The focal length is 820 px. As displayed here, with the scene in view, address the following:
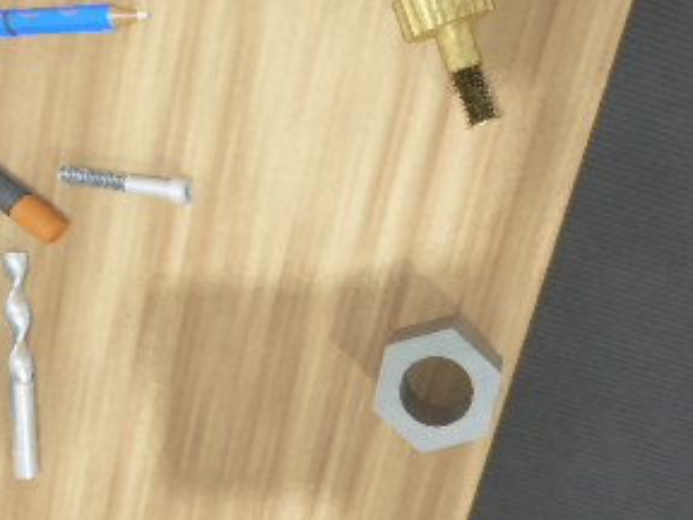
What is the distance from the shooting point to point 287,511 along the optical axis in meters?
0.304

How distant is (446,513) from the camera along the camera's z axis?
0.292 m

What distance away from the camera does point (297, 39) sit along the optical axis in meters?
0.274

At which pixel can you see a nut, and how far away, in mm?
(439, 417), 274 mm

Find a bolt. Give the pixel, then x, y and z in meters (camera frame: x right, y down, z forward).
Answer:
(453, 34), at (0.032, -0.065, 0.244)

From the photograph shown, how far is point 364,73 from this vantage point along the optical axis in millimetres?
271
